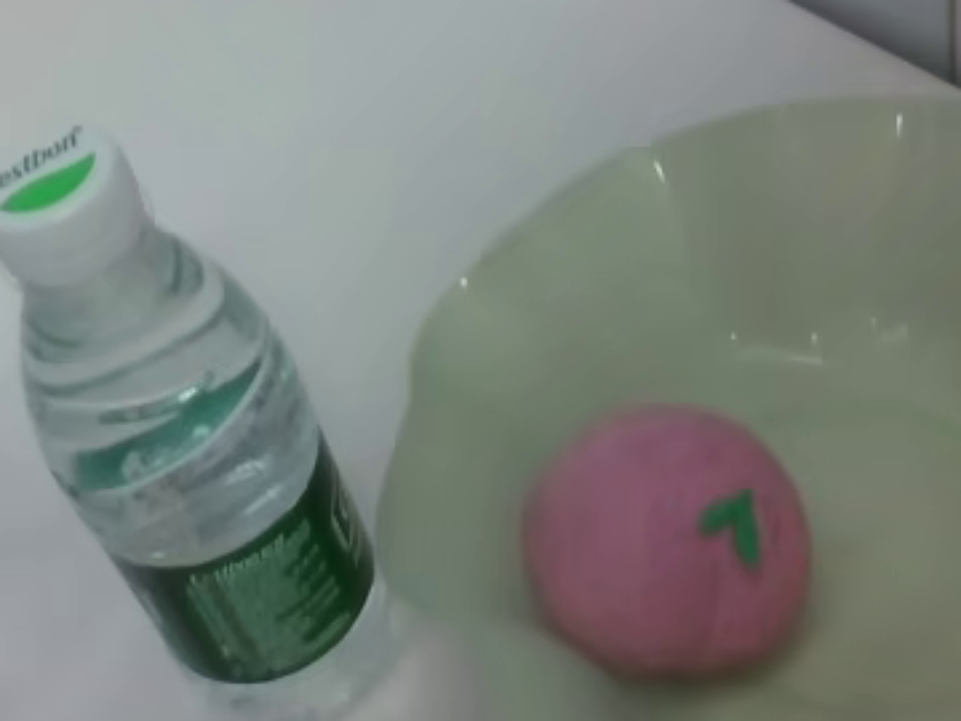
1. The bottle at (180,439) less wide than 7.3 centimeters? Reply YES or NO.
YES
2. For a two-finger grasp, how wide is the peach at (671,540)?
6.6 centimeters
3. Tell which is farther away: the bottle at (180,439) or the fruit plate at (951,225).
the fruit plate
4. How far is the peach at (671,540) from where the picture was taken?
36.6 centimeters
